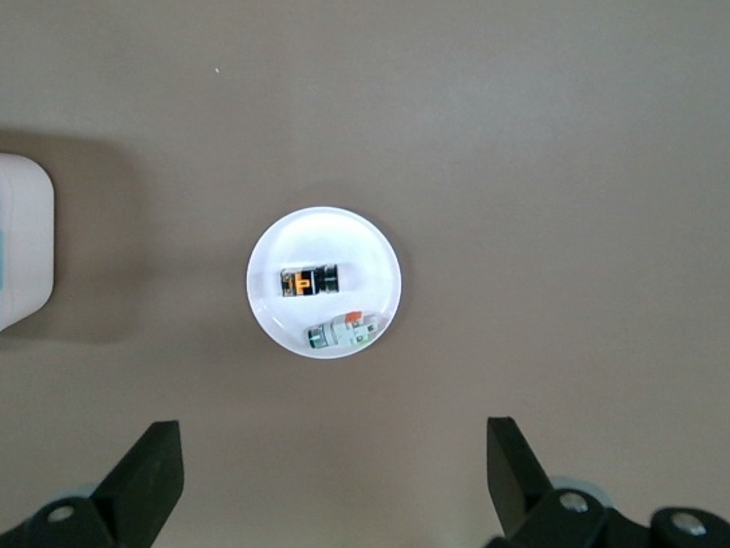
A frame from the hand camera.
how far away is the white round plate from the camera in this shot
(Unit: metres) I'd estimate 0.628 m.
